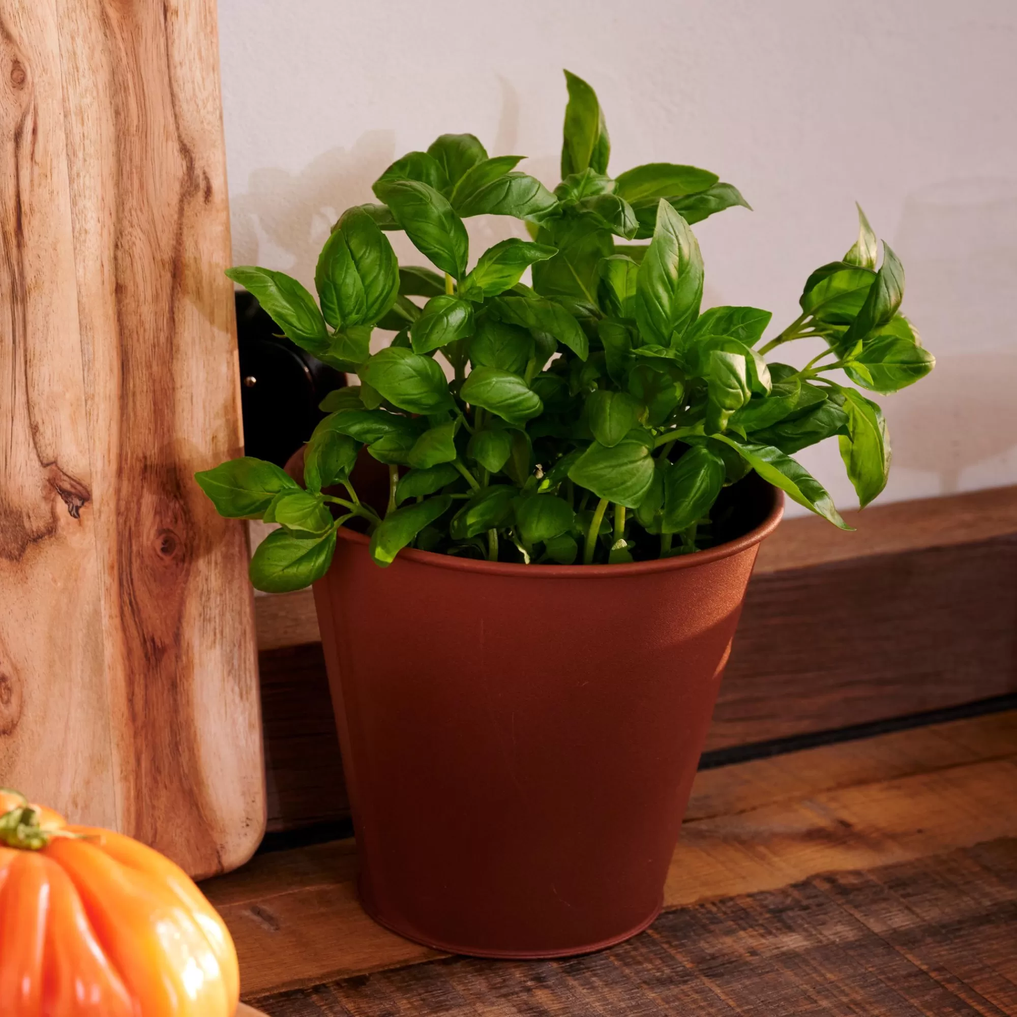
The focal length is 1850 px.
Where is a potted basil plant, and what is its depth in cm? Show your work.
Position in the image: (545, 518)
Edge pixels: (466, 952), (588, 85)
Size in the image = sqrt((588 - 466)^2 + (952 - 85)^2) = 876 px
True size: about 27.1 cm
Distance from the camera = focal length * true size / size in the image = 1850 * 27.1 / 876 = 57.2 cm
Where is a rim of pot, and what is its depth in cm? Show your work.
Position in the image: (590, 569)
Edge pixels: (339, 539), (776, 527)
Size in the image = sqrt((776 - 339)^2 + (539 - 527)^2) = 437 px
True size: about 13.2 cm
Distance from the camera = focal length * true size / size in the image = 1850 * 13.2 / 437 = 55.9 cm
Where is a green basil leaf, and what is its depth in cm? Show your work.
Position in the image: (668, 279)
Edge pixels: (661, 345), (676, 212)
Size in the image = sqrt((676 - 661)^2 + (345 - 212)^2) = 134 px
True size: about 3.8 cm
Distance from the camera = focal length * true size / size in the image = 1850 * 3.8 / 134 = 52.5 cm
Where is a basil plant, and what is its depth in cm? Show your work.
Position in the image: (558, 367)
Edge pixels: (197, 474), (914, 336)
Size in the image = sqrt((914 - 197)^2 + (474 - 336)^2) = 730 px
True size: about 22.2 cm
Distance from the camera = focal length * true size / size in the image = 1850 * 22.2 / 730 = 56.3 cm
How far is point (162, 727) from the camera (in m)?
0.619
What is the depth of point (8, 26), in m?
0.550
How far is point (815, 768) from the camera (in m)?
0.759
